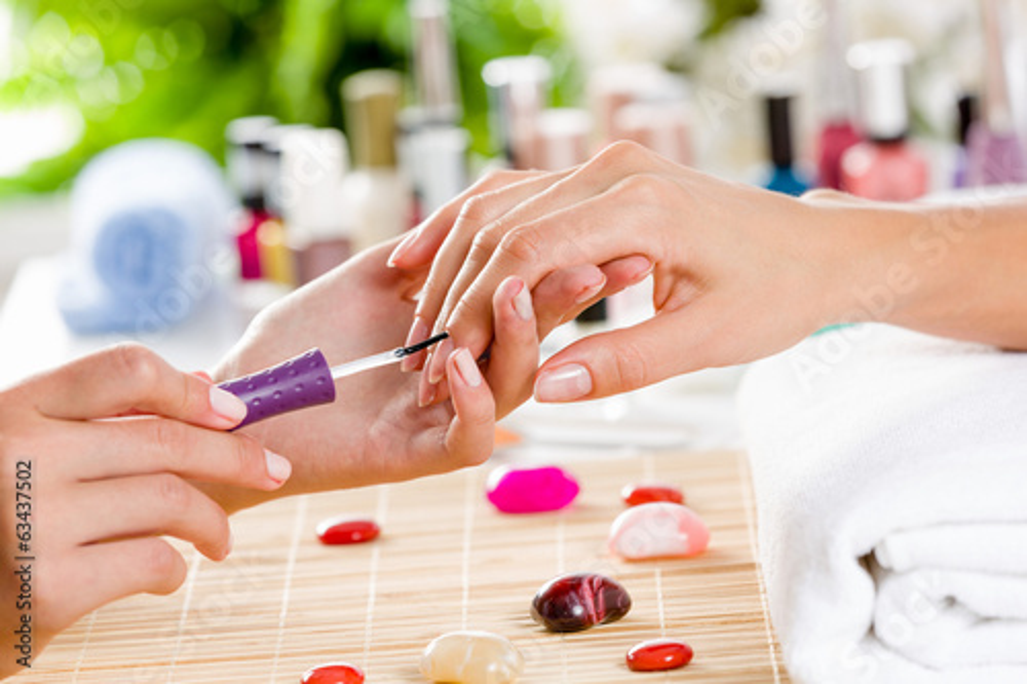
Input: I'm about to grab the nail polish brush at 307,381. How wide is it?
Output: approx. 1.5 cm
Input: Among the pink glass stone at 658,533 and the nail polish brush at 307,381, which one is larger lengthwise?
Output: the nail polish brush
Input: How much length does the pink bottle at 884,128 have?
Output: approx. 7.2 cm
